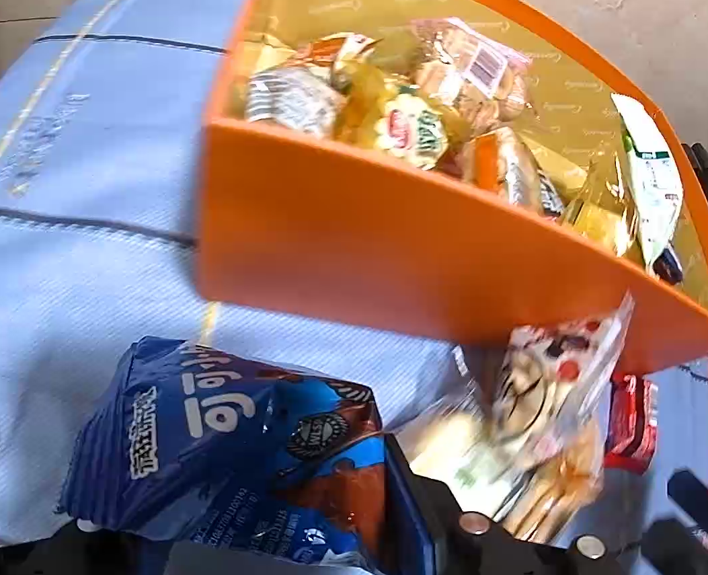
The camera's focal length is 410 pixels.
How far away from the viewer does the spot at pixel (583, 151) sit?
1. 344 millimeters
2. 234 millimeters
1.

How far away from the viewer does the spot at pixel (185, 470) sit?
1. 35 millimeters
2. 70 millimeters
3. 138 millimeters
2.

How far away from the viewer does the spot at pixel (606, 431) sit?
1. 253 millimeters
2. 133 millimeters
1.

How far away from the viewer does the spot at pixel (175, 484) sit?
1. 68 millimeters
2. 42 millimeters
1.

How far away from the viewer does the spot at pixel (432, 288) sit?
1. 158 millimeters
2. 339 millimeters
1.

